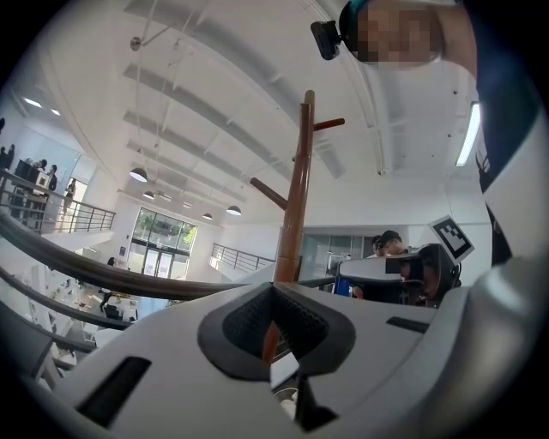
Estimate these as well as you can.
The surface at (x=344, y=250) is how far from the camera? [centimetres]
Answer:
449.3 centimetres
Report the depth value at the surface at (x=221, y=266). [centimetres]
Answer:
577.6 centimetres
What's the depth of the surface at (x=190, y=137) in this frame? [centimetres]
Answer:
294.8 centimetres
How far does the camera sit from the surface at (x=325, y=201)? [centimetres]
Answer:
365.7 centimetres
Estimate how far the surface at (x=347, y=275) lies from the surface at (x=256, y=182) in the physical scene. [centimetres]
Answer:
20.5 centimetres
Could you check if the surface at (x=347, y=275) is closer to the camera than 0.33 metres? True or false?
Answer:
true
